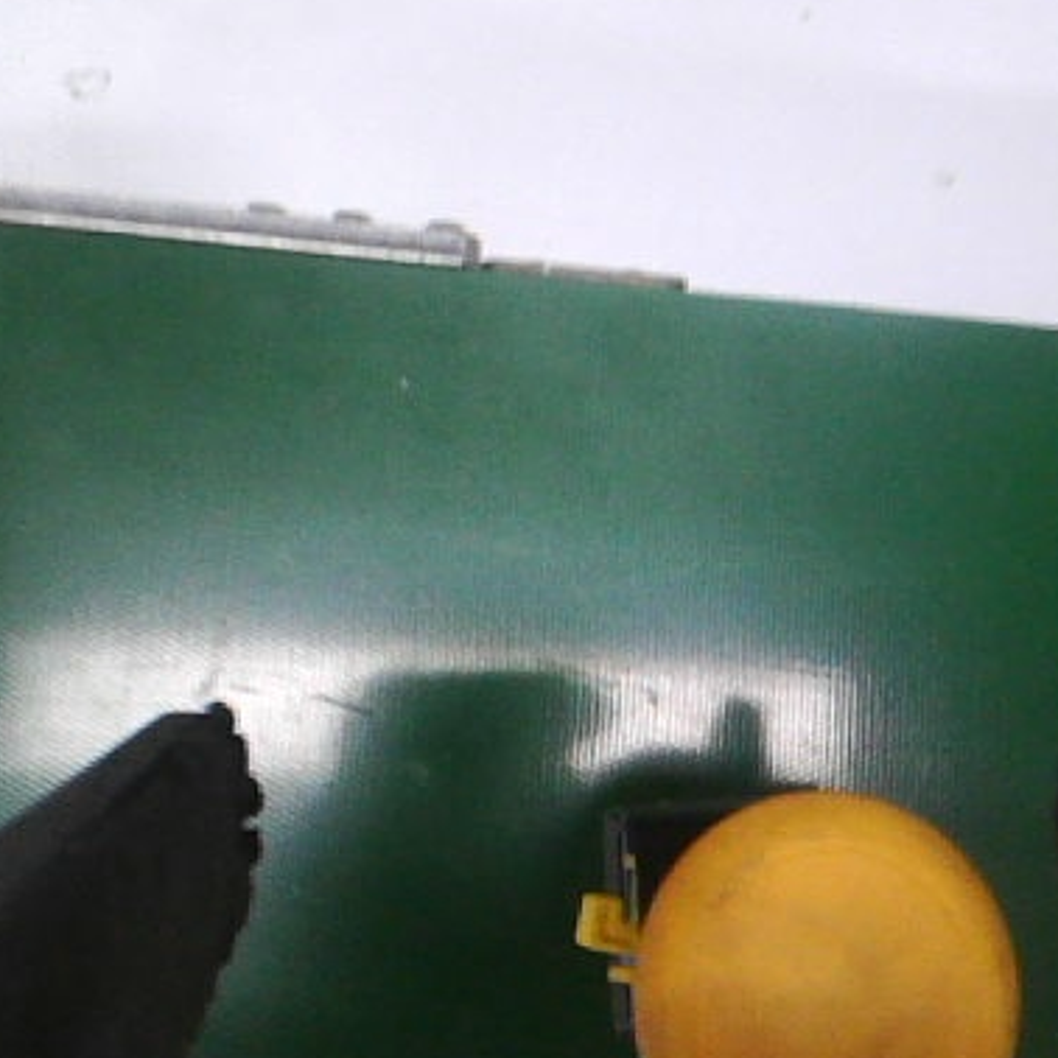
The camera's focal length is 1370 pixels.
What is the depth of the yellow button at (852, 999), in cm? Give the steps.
Physical size ≈ 3.8 cm
Edge pixels: (636, 999), (1017, 999)
Apparent size = 1017 - 636 = 381 px
Distance = focal length * physical size / apparent size = 1370 * 3.8 / 381 = 13.7 cm
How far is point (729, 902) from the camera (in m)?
0.137
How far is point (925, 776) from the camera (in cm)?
21.0
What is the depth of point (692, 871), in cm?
14.3
